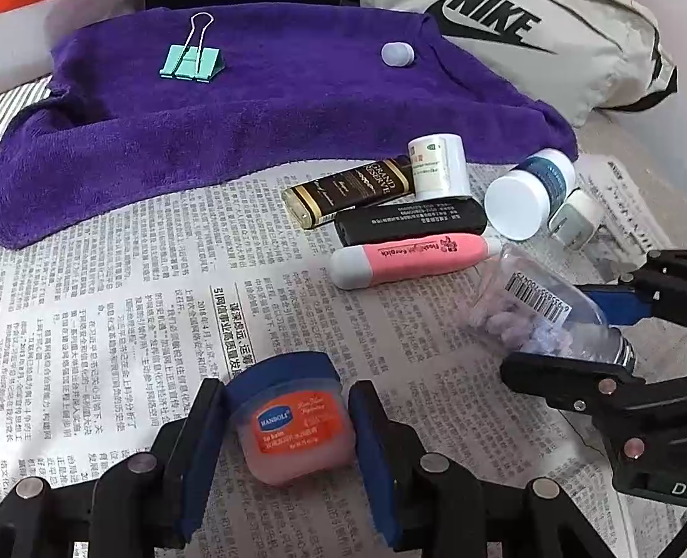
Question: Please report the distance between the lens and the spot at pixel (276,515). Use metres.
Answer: 0.098 meters.

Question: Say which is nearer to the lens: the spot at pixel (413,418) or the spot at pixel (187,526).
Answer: The spot at pixel (187,526).

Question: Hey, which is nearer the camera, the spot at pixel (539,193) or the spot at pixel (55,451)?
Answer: The spot at pixel (55,451).

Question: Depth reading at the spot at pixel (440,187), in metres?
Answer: 0.174 meters.

